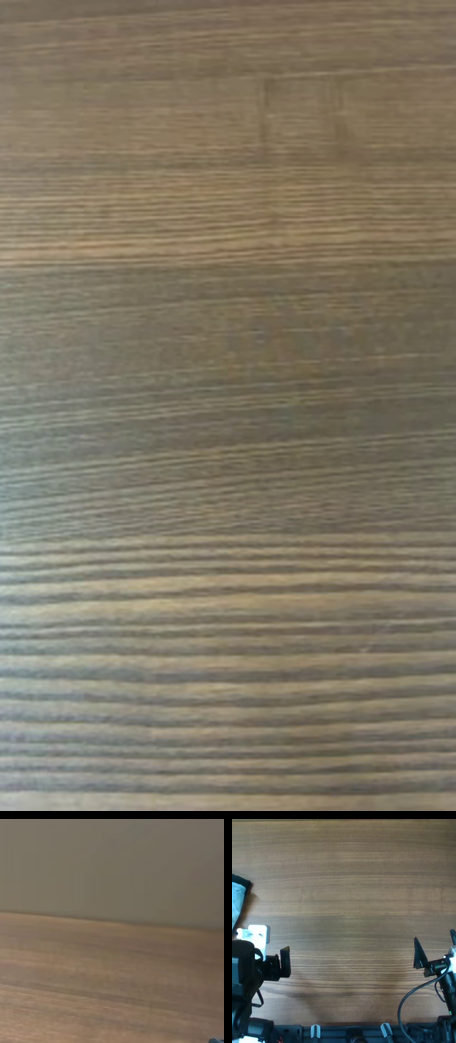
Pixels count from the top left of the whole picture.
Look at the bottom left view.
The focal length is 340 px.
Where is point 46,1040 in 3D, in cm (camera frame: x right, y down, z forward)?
(-6.8, 11.4, 35.2)

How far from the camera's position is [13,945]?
1.712ft

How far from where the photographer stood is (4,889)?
24.10 inches

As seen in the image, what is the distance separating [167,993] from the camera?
0.450 m

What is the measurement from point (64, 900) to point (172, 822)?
22.0 centimetres

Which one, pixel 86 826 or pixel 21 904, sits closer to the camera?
pixel 86 826

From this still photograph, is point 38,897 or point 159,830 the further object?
point 38,897

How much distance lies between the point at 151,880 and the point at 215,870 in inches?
3.88

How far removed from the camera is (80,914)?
0.632 meters

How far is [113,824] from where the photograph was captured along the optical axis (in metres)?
0.556

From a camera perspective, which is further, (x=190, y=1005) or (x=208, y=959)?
(x=208, y=959)

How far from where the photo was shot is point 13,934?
555 millimetres

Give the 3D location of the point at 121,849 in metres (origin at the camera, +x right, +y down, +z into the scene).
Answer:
(0.014, -0.134, 0.573)

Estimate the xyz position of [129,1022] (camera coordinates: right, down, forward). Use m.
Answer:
(0.017, 0.102, 0.393)

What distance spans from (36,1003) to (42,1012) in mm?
19

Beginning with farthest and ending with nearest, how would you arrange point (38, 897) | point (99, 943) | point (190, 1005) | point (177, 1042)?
point (38, 897), point (99, 943), point (190, 1005), point (177, 1042)

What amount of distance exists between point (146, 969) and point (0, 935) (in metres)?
0.240

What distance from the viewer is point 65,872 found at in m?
0.595

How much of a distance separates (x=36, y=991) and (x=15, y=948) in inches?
4.68

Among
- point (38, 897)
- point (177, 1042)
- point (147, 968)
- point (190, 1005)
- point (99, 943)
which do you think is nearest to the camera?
point (177, 1042)

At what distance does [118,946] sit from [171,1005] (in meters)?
0.149

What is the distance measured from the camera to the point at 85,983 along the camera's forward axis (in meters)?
0.451

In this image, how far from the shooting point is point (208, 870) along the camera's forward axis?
58.7 cm
